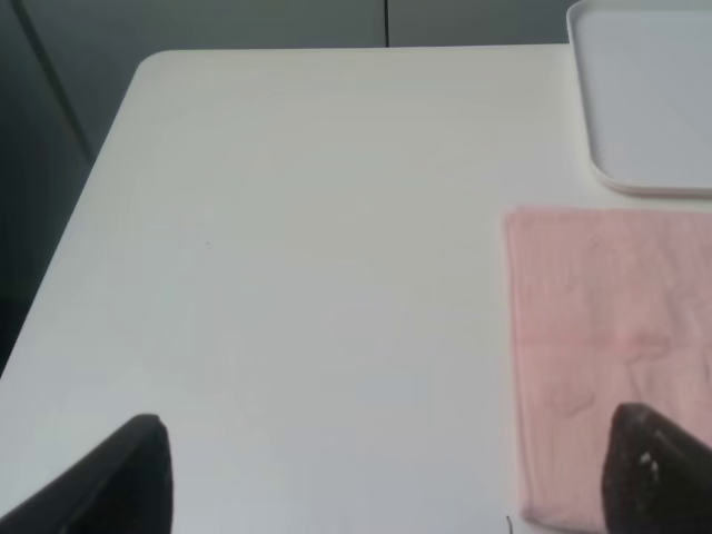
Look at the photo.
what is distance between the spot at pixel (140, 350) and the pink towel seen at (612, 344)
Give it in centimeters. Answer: 31.5 centimetres.
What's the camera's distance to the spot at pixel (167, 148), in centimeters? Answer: 59.0 centimetres.
